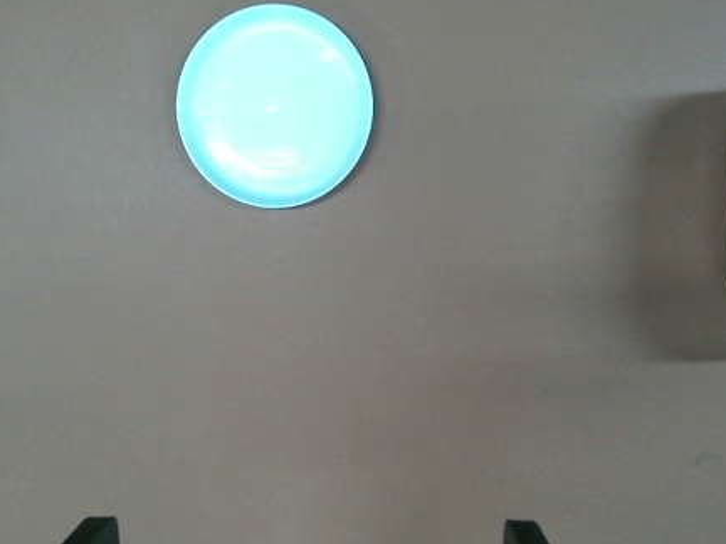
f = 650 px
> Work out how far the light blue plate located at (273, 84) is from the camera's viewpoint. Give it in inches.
Somewhere near 24.2 inches.
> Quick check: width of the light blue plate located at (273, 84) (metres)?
0.184 metres
